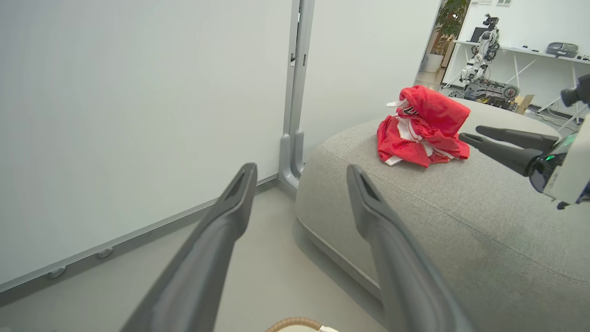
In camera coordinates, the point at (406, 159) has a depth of 16.6 inches.
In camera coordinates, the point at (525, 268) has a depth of 11.4 inches.
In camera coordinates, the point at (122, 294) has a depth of 17.2 inches.
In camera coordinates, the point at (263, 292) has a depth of 20.1 inches.
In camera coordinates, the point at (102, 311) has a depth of 15.9 inches.
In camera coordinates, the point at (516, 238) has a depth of 12.2 inches.
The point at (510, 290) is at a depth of 11.5 inches.
